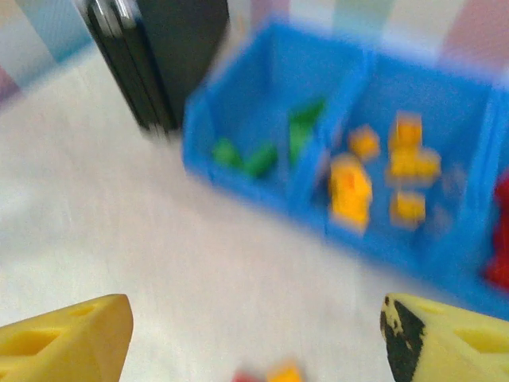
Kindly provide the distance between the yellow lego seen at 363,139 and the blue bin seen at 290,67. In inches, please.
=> about 6 inches
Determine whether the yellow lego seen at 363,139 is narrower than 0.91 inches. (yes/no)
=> no
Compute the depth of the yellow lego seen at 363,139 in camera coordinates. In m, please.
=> about 0.43 meters
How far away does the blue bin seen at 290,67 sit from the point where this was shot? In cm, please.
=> about 48 centimeters
